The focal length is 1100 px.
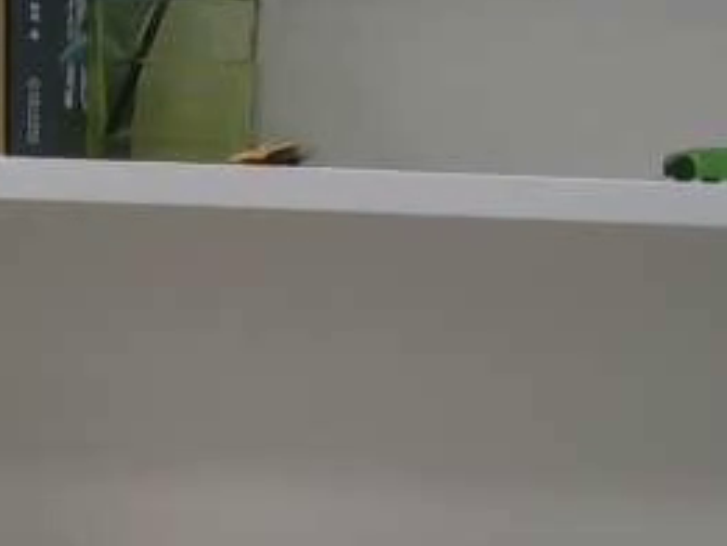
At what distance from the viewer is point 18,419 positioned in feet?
2.354

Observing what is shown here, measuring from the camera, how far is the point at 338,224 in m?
0.718

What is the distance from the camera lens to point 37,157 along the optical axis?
47.0 cm

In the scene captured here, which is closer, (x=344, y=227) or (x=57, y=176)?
(x=57, y=176)

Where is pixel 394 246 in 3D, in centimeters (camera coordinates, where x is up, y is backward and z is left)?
(1.6, -72.5, -1.8)

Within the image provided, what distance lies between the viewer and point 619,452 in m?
0.749

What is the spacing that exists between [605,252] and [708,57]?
133mm

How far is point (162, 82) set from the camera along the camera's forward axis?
22.95 inches

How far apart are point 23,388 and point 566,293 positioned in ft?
1.196

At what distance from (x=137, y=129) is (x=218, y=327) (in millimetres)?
178

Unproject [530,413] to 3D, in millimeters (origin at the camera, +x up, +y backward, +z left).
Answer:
(-95, -742, -109)

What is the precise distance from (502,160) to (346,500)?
0.245 m

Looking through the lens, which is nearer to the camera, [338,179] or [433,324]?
[338,179]

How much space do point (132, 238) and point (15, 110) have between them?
205 mm

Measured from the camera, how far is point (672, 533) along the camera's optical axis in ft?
2.482

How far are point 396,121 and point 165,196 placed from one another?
10.80 inches

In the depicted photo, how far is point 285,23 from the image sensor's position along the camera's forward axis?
0.708m

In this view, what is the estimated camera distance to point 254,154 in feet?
1.776

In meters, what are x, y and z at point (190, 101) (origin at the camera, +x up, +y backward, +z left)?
(0.089, -0.584, 0.092)

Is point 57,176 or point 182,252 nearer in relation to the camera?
point 57,176

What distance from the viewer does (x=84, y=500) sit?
725 millimetres
